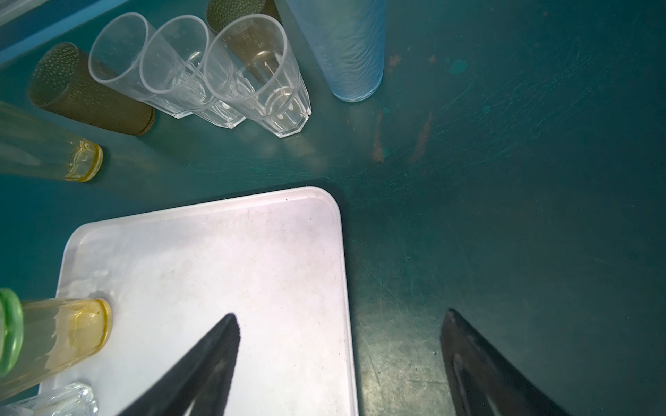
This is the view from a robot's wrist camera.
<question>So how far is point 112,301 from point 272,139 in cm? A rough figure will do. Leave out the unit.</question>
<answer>28</answer>
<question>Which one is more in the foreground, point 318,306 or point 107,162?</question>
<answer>point 318,306</answer>
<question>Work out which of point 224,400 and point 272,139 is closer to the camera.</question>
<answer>point 224,400</answer>
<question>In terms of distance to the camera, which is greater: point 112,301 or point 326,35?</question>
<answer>point 112,301</answer>
